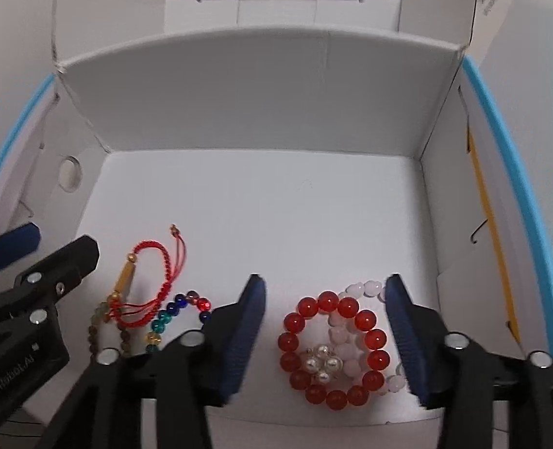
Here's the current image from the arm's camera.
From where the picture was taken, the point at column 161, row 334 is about 201 millimeters away.
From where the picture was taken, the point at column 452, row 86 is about 167 millimeters away.
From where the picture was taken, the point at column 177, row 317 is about 206 millimeters away.
